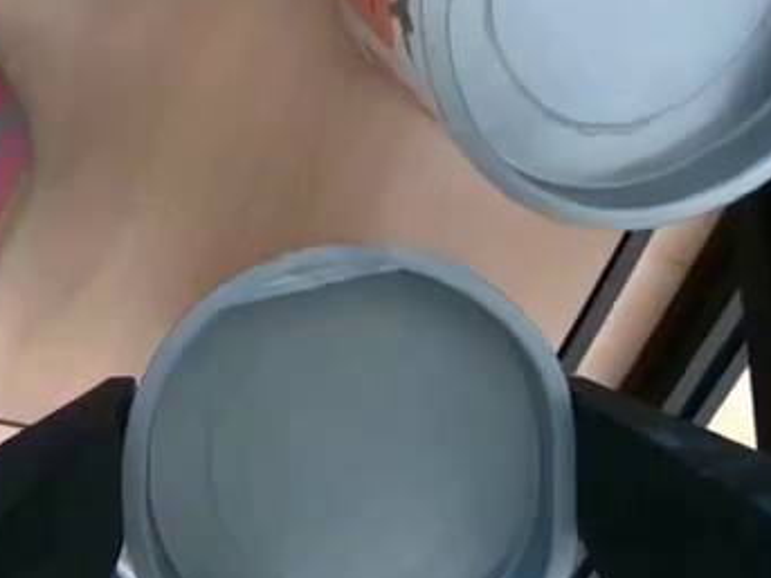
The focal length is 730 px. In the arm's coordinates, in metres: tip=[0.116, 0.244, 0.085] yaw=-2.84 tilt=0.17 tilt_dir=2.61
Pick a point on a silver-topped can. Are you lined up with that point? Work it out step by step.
Silver-topped can: pixel (345, 466)
Spot straight below the gripper: (357, 403)
Gap right in the picture ≈ -0.003 m
Gap up in the picture ≈ -0.005 m
Picture right, in the arm's axes = (cos(yaw), sin(yaw)) = (cos(-2.84), sin(-2.84)) = (-0.955, -0.297)
Picture up, in the arm's axes = (-sin(yaw), cos(yaw)) = (0.297, -0.955)
Move = gap right * picture right + gap up * picture up = -0.003 * (-0.955, -0.297) + (-0.005) * (0.297, -0.955) = (0.001, 0.006) m
Target = tip + move = (0.116, 0.244) + (0.001, 0.006) = (0.117, 0.250) m
Distance to move = sqrt(0.001^2 + 0.006^2) = 0.006 m
Lined up (within 0.02 m)? 0.006 < 0.02, so yes
